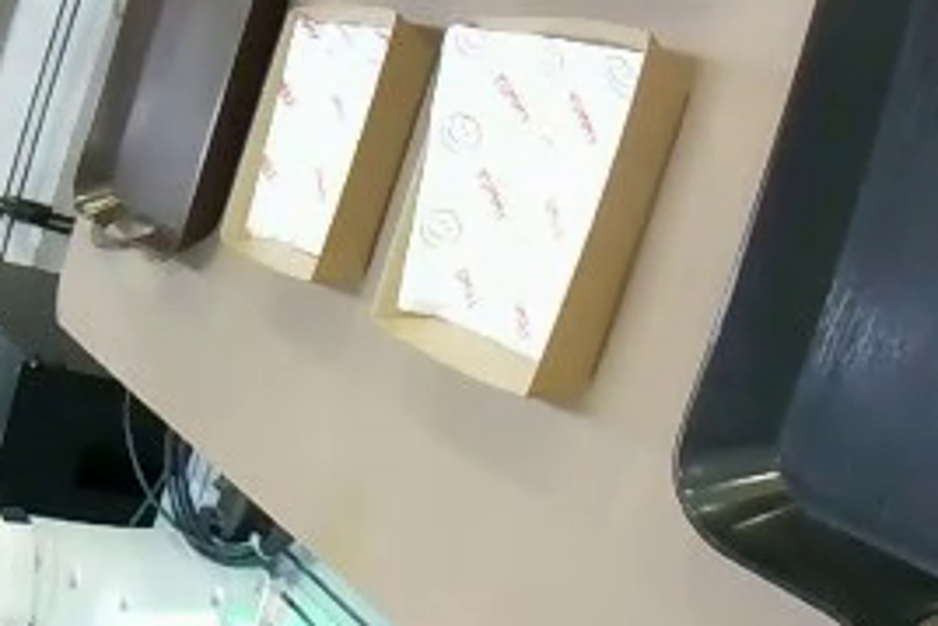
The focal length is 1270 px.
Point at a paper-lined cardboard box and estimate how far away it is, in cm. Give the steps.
Location: (351, 71)
Endpoints: (285, 274), (370, 11)
Span in pixels = √((370 - 285)² + (274 - 11)²) = 276 px
Actual span ≈ 14.7 cm
Depth = focal length × actual span / span in pixels = 1270 × 14.7 / 276 = 67.6 cm
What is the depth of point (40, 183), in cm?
422.8
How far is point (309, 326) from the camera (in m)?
0.688
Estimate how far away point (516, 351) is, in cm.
50.6
